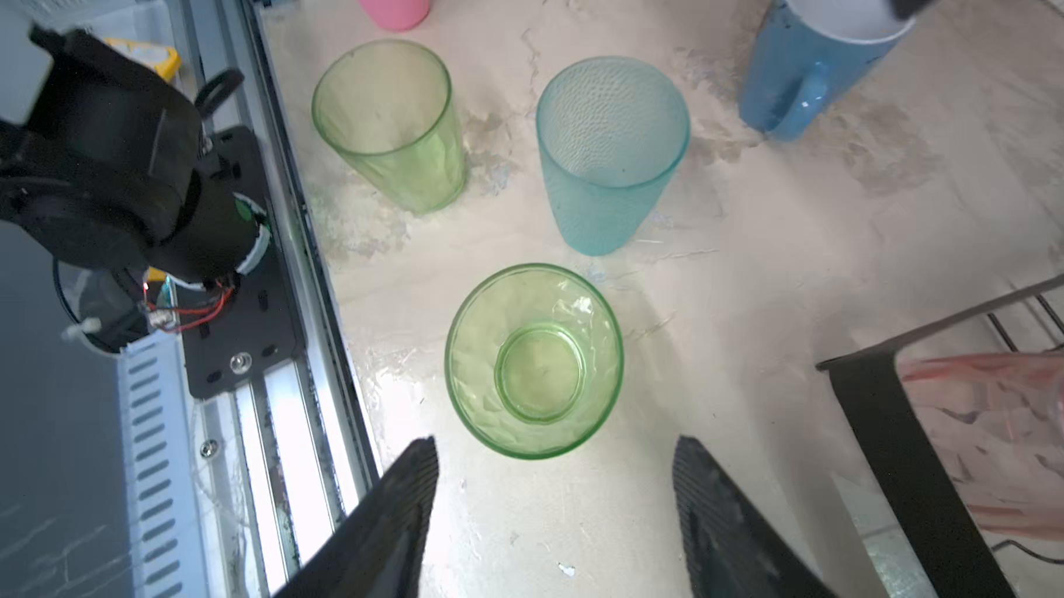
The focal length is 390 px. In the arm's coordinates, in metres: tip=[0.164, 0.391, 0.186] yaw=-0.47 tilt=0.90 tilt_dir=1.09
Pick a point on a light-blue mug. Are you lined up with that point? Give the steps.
Light-blue mug: pixel (812, 54)
Going straight down, the gripper lands at: (554, 457)
Gap right in the picture ≈ 0.164 m
Gap up in the picture ≈ 0.218 m
Picture right, in the arm's axes = (cos(yaw), sin(yaw)) = (cos(-0.47), sin(-0.47)) = (0.892, -0.453)
Picture up, in the arm's axes = (-sin(yaw), cos(yaw)) = (0.453, 0.892)
Move = gap right * picture right + gap up * picture up = 0.164 * (0.892, -0.453) + 0.218 * (0.453, 0.892) = (0.245, 0.120) m
Goal = tip + move = (0.164, 0.391) + (0.245, 0.120) = (0.409, 0.511) m
Length of the move = sqrt(0.245^2 + 0.120^2) = 0.273 m
Lined up (within 0.02 m)? 0.273 >= 0.02, so no
